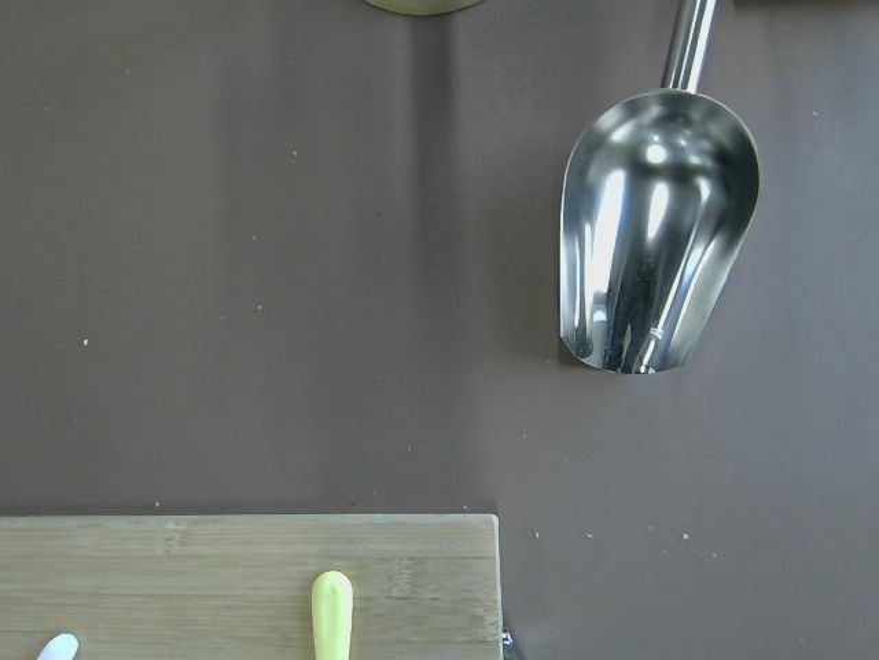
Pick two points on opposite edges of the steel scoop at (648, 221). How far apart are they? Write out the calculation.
True size ≈ 16.7 cm
Opposite edges: (600, 367), (704, 55)
Size in the image = √((704 − 600)² + (367 − 55)²) = 329 px
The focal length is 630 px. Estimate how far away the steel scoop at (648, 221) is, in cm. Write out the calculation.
Distance from the camera = focal length × true size ÷ size in the image = 630 × 16.7 ÷ 329 = 32.0 cm
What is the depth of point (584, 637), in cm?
35.2
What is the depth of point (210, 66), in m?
0.398
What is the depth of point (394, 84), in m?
0.385
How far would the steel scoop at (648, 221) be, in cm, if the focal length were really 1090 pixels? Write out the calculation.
Distance from the camera = focal length × true size ÷ size in the image = 1090 × 16.7 ÷ 329 = 55.3 cm
